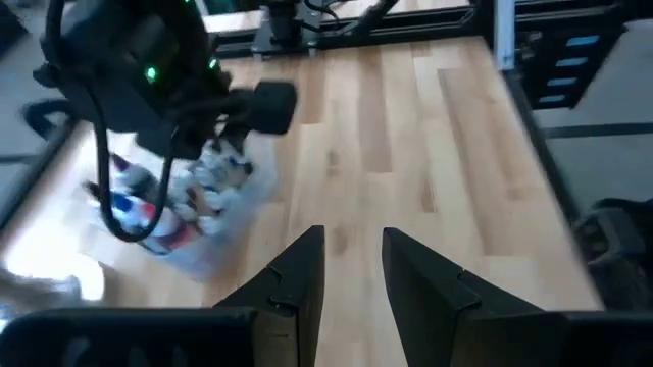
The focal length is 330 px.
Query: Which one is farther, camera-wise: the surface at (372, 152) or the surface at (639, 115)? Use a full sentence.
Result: Measured from the camera, the farther of the surface at (372, 152) and the surface at (639, 115) is the surface at (639, 115).
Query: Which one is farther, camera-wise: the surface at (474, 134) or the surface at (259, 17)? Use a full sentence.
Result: Measured from the camera, the farther of the surface at (474, 134) and the surface at (259, 17) is the surface at (259, 17).
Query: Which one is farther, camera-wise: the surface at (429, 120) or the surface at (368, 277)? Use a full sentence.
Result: Measured from the camera, the farther of the surface at (429, 120) and the surface at (368, 277) is the surface at (429, 120).
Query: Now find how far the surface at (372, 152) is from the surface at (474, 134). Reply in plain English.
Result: Straight-line distance, the surface at (474, 134) to the surface at (372, 152): 14.9 centimeters.
